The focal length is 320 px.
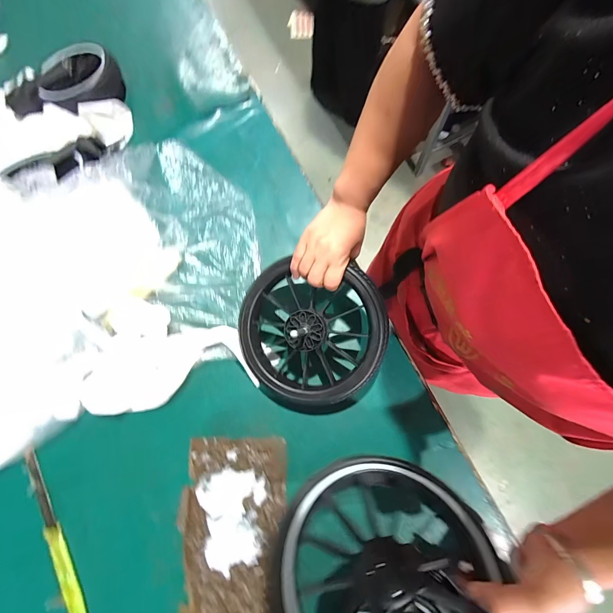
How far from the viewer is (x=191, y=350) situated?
52.6 cm

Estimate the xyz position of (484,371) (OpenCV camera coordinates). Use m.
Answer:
(0.192, 0.071, 0.338)

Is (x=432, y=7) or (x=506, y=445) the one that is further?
(x=506, y=445)

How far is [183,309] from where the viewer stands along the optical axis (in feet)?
1.773

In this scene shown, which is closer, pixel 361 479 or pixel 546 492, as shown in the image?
pixel 361 479

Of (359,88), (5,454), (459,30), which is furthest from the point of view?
(359,88)

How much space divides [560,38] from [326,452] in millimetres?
500

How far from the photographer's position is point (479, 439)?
1.108m

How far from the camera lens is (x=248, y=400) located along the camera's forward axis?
528 millimetres

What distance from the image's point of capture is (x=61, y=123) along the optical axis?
24.15 inches

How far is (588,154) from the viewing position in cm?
17.0

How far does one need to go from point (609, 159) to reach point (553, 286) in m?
0.078

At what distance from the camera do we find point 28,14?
2.646ft

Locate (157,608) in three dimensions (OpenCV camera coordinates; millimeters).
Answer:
(-228, 461, 473)

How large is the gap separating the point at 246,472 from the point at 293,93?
5.300 ft

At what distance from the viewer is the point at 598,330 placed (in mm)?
198

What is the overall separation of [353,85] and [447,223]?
1.349 metres

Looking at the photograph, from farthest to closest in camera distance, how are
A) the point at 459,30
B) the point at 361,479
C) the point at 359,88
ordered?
the point at 359,88 > the point at 361,479 > the point at 459,30

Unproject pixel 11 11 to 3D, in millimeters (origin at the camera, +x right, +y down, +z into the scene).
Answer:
(-698, -697, 800)

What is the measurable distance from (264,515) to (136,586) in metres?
0.232

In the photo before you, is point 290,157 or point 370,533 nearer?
point 370,533

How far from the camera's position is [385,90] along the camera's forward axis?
1.169 ft

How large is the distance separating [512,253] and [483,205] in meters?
0.039
